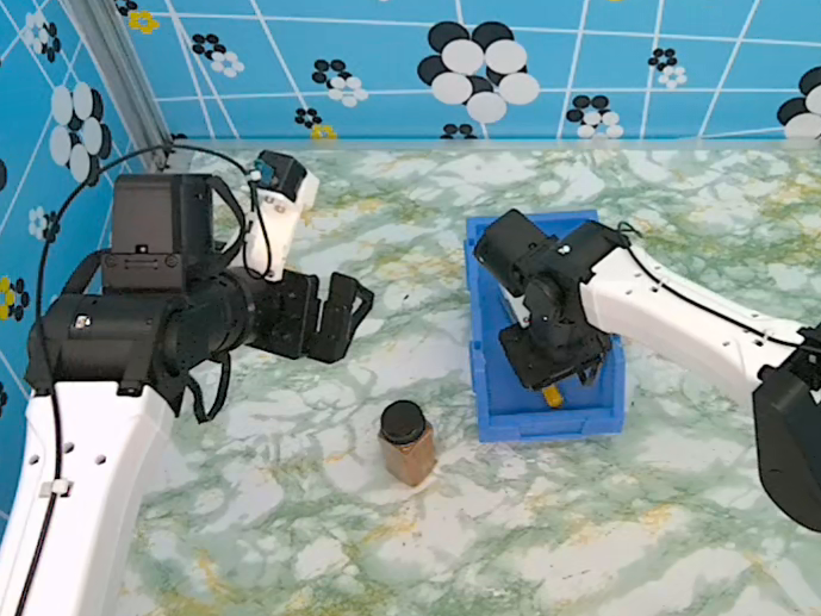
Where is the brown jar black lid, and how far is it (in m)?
(408, 437), 0.849 m
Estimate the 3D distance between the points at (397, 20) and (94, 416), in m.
0.723
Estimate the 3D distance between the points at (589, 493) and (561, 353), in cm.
17.4
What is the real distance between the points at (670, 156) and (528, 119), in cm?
20.5
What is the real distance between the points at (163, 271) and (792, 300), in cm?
76.1
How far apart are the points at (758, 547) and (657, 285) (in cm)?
36.1
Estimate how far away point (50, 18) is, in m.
1.000
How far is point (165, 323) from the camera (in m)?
0.498
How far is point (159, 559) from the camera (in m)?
0.872
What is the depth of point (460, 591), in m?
0.850
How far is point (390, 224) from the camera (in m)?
1.141
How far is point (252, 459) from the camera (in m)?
0.938
